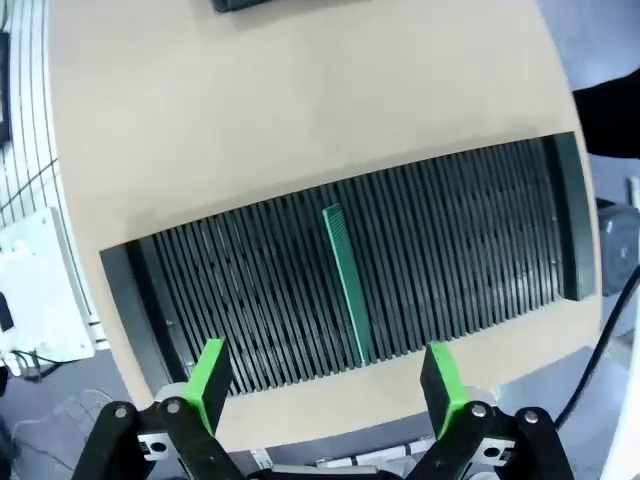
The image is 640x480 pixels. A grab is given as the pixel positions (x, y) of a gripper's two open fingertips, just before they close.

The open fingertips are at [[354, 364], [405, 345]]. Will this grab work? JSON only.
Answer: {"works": false, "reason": "slips"}

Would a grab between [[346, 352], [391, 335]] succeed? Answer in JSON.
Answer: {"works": false, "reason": "off_balance"}

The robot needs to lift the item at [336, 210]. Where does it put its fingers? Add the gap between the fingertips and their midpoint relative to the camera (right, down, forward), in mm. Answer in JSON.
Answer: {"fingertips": [[331, 294], [369, 284]], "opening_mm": 34, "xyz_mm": [27, 34, 311]}

